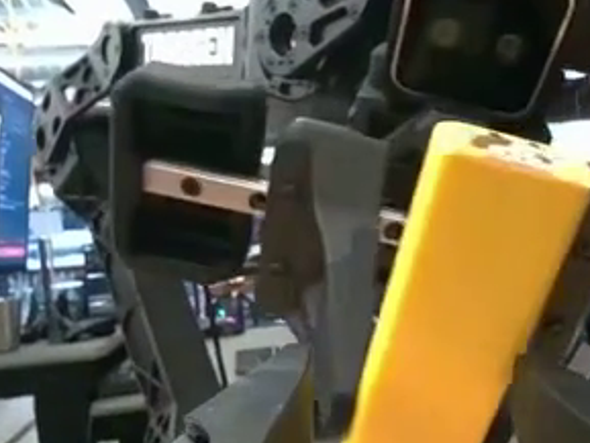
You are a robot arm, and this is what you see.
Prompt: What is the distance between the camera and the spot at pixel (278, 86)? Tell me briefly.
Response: The camera sees the spot at pixel (278, 86) at a depth of 11.7 inches.

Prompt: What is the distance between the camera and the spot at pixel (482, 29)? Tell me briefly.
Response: The camera sees the spot at pixel (482, 29) at a depth of 7.0 inches.

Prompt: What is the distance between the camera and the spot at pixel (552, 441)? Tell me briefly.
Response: The camera sees the spot at pixel (552, 441) at a depth of 3.3 inches.

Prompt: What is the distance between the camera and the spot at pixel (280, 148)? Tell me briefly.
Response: The camera sees the spot at pixel (280, 148) at a depth of 6.8 inches.

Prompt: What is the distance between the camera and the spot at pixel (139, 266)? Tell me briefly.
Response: The camera sees the spot at pixel (139, 266) at a depth of 8.4 inches.

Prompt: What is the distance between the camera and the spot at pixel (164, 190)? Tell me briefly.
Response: The camera sees the spot at pixel (164, 190) at a depth of 7.9 inches.

